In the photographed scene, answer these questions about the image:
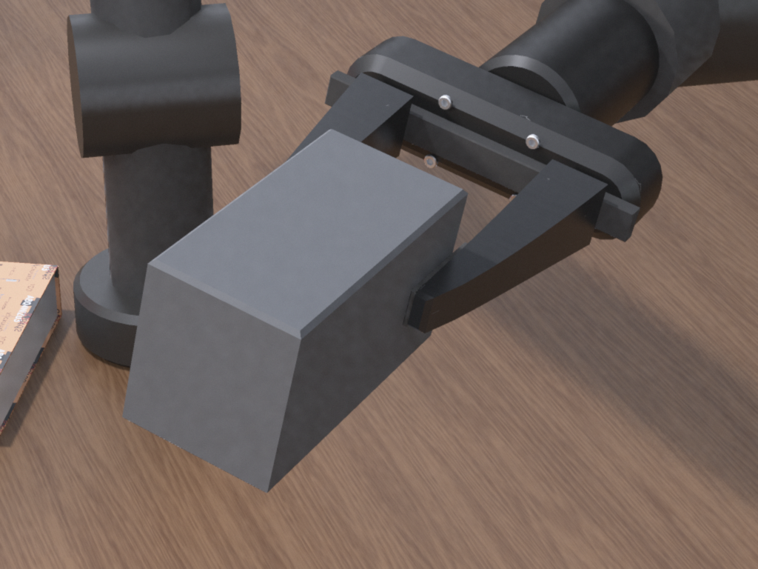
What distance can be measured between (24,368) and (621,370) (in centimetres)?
33.2

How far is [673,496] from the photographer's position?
1.092 m

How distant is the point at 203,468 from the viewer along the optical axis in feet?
3.645

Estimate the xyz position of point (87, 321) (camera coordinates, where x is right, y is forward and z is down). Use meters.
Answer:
(-0.163, 1.197, 0.021)

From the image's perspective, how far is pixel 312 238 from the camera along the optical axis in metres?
0.613

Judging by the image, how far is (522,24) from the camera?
64.33 inches

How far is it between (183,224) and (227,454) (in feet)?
1.895

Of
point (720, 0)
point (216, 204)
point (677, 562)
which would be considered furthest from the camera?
point (216, 204)

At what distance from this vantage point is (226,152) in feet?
4.717

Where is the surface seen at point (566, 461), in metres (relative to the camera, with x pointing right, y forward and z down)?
(0.098, 1.118, 0.093)

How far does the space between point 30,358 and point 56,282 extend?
6.0 cm

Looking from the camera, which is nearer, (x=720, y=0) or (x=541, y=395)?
(x=720, y=0)

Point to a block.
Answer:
[288, 307]

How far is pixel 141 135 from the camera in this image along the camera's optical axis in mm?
1134

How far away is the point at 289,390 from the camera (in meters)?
0.584

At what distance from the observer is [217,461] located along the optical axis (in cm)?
60.9

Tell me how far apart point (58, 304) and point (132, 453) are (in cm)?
15.3

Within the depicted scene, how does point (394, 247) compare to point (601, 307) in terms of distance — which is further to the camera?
point (601, 307)
